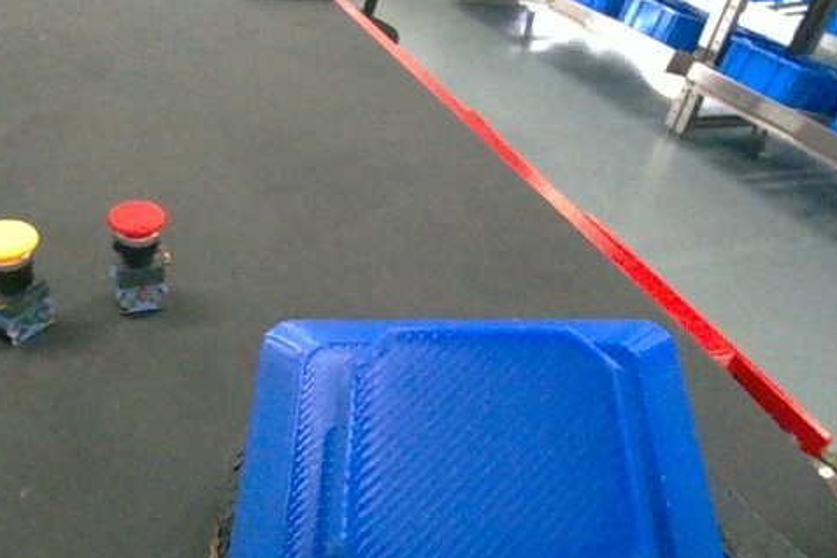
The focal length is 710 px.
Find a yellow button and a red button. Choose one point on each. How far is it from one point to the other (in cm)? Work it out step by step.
Yellow button: pixel (4, 243), depth ≈ 43.7 cm
Red button: pixel (132, 220), depth ≈ 47.9 cm
Offset in the image plane ≈ 6.7 cm
Depth offset = 47.9 - 43.7 = 4.2 cm
Straight-line distance = sqrt(offset in the image plane^2 + depth offset^2) = sqrt(6.7^2 + 4.2^2) = 7.9 cm
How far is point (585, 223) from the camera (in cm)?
75.5
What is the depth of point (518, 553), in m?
0.06
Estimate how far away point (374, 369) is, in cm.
7.2
